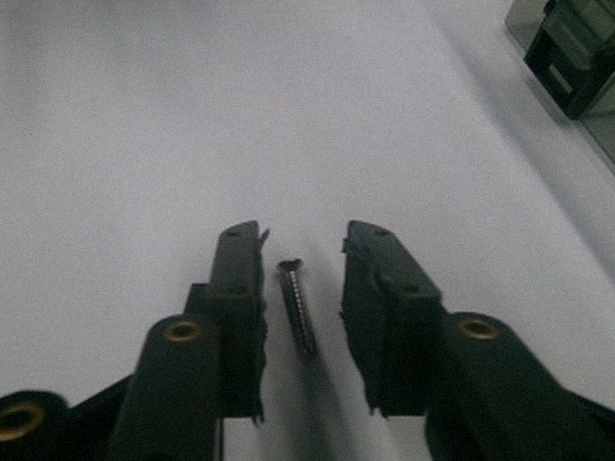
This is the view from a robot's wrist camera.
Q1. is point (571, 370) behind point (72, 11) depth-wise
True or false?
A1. False.

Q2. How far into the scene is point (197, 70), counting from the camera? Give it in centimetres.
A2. 14.8

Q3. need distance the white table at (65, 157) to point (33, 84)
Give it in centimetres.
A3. 3.6

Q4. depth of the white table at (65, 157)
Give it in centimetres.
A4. 12.6

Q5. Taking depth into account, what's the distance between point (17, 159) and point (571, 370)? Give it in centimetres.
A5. 15.7

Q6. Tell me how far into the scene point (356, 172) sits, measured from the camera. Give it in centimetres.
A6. 13.2

